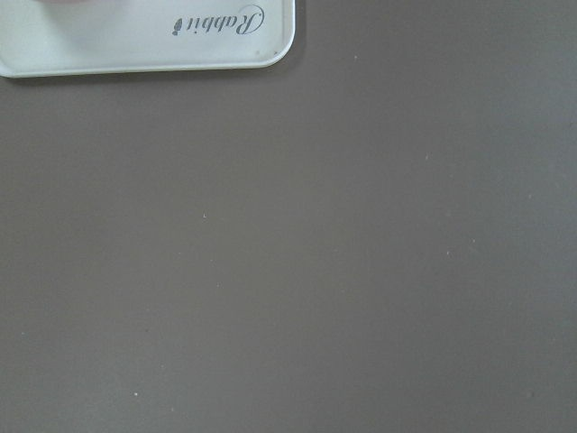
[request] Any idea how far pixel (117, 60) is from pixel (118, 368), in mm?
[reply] 289 mm.
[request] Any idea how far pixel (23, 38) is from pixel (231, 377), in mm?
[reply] 379 mm.
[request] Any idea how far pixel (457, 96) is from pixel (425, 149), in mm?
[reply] 54 mm.
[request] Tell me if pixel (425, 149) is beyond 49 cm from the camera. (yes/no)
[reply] No.
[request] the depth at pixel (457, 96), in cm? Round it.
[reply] 37 cm.
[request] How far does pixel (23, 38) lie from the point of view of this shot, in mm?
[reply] 402 mm.
